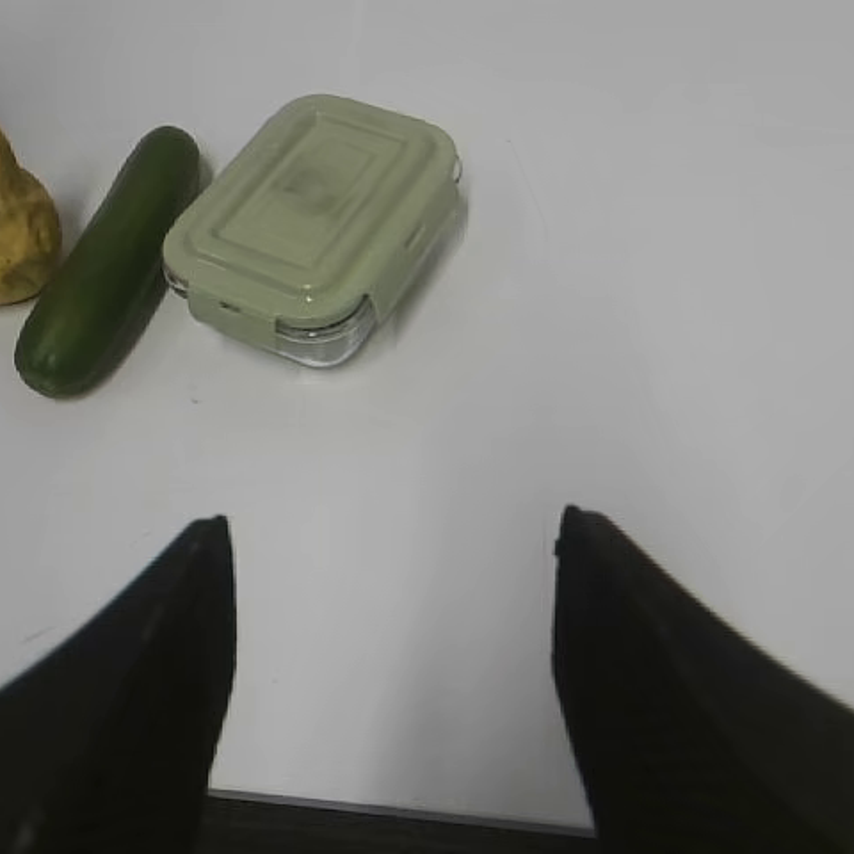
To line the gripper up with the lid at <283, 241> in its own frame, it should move 43 mm left and 26 mm down.
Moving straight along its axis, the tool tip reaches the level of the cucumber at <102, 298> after 297 mm.
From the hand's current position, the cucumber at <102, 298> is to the left.
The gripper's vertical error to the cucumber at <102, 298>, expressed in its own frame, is 55 mm down.
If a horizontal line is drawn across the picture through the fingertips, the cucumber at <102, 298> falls above it.
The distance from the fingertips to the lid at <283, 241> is 289 mm.
